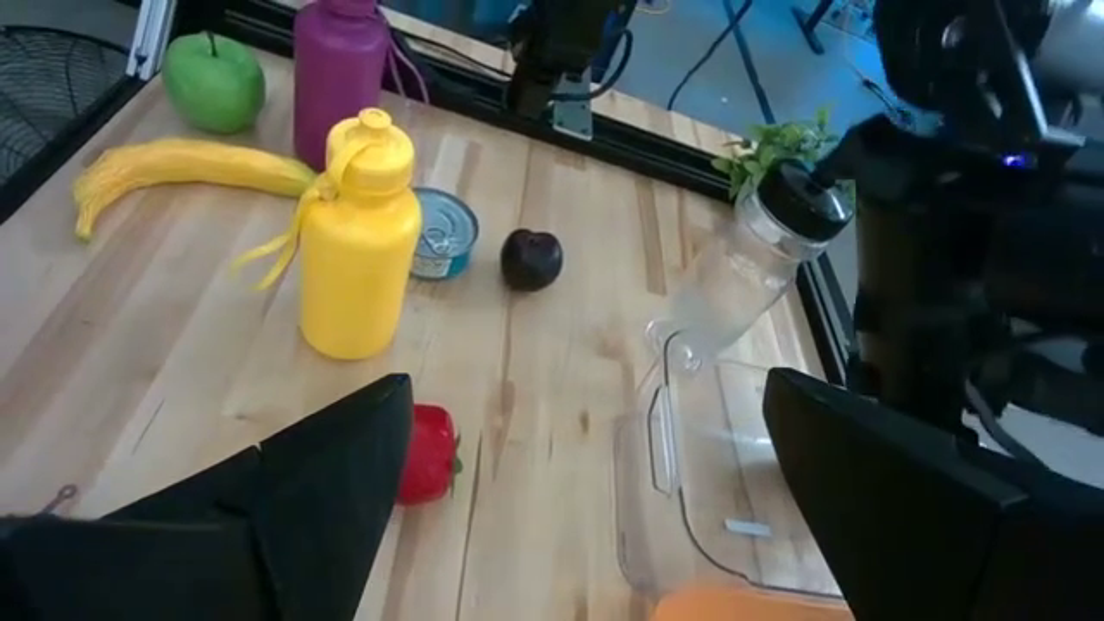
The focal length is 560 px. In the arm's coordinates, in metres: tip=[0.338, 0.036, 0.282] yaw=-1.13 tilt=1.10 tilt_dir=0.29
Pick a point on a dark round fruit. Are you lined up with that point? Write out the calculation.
Dark round fruit: at (530, 259)
Going straight down, the gripper lands: below the picture
Gap right in the picture ≈ 0.041 m
Gap up in the picture ≈ 0.299 m
Picture right, in the arm's axes = (cos(yaw), sin(yaw)) = (cos(-1.13), sin(-1.13)) = (0.427, -0.904)
Picture up, in the arm's axes = (-sin(yaw), cos(yaw)) = (0.904, 0.427)
Move = gap right * picture right + gap up * picture up = 0.041 * (0.427, -0.904) + 0.299 * (0.904, 0.427) = (0.288, 0.091) m
Target = tip + move = (0.338, 0.036) + (0.288, 0.091) = (0.626, 0.127) m
Length of the move = sqrt(0.288^2 + 0.091^2) = 0.302 m
Lined up (within 0.02 m)? 0.302 >= 0.02, so no
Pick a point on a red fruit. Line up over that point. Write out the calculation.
Red fruit: at (432, 468)
Going straight down, the gripper lands: below the picture
Gap right in the picture ≈ -0.016 m
Gap up in the picture ≈ 0.094 m
Picture right, in the arm's axes = (cos(yaw), sin(yaw)) = (cos(-1.13), sin(-1.13)) = (0.427, -0.904)
Picture up, in the arm's axes = (-sin(yaw), cos(yaw)) = (0.904, 0.427)
Move = gap right * picture right + gap up * picture up = -0.016 * (0.427, -0.904) + 0.094 * (0.904, 0.427) = (0.078, 0.055) m
Target = tip + move = (0.338, 0.036) + (0.078, 0.055) = (0.416, 0.091) m
Length of the move = sqrt(0.078^2 + 0.055^2) = 0.095 m
Lined up to begin with (within 0.02 m)? 0.095 >= 0.02, so no
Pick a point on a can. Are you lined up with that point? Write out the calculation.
Can: at (451, 225)
Going straight down, the gripper lands: below the picture
Gap right in the picture ≈ -0.030 m
Gap up in the picture ≈ 0.329 m
Picture right, in the arm's axes = (cos(yaw), sin(yaw)) = (cos(-1.13), sin(-1.13)) = (0.427, -0.904)
Picture up, in the arm's axes = (-sin(yaw), cos(yaw)) = (0.904, 0.427)
Move = gap right * picture right + gap up * picture up = -0.030 * (0.427, -0.904) + 0.329 * (0.904, 0.427) = (0.285, 0.168) m
Target = tip + move = (0.338, 0.036) + (0.285, 0.168) = (0.623, 0.204) m
Length of the move = sqrt(0.285^2 + 0.168^2) = 0.331 m
Lined up (within 0.02 m)? 0.331 >= 0.02, so no
